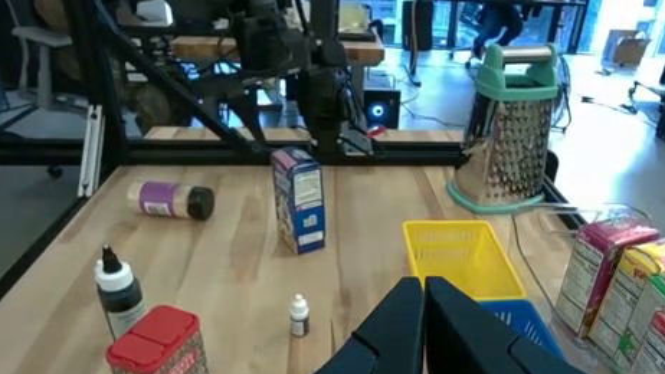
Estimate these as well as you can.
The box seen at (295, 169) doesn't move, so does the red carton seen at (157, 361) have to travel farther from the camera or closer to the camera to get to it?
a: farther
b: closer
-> a
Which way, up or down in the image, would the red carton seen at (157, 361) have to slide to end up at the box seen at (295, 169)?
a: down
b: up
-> b
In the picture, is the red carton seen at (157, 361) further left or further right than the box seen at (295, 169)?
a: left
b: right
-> a
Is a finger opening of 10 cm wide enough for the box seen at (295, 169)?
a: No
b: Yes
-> b
